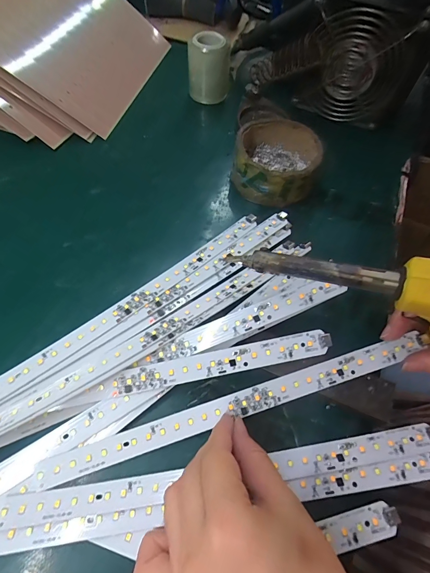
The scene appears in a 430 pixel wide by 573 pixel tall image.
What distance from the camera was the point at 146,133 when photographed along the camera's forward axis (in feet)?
1.208

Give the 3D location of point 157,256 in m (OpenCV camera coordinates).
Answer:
(-0.056, -0.029, 0.293)

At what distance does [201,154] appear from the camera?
360 mm

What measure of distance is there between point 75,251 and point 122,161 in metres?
0.128

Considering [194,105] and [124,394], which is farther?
[194,105]

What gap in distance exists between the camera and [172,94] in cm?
41.1

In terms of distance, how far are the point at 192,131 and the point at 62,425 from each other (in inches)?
13.47

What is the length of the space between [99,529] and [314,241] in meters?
0.301

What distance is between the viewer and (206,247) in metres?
0.275

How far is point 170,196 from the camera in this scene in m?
0.328

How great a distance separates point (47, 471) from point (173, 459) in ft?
0.266

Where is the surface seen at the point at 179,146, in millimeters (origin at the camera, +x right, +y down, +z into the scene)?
(-43, -169, 365)

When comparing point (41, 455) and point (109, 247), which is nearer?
point (41, 455)

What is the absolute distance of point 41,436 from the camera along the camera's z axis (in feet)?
0.674

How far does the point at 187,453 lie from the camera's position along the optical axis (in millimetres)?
211

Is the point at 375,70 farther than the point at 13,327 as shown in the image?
Yes

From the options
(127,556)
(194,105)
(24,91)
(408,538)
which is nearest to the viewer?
(127,556)

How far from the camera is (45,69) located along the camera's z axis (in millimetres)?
332

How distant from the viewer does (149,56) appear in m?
0.417

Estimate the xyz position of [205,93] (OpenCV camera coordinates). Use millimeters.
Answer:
(-12, -246, 386)

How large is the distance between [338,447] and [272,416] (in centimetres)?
4.8

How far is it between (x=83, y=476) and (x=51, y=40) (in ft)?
1.450

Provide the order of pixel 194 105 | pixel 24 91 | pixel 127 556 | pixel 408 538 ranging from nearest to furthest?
pixel 127 556, pixel 408 538, pixel 24 91, pixel 194 105
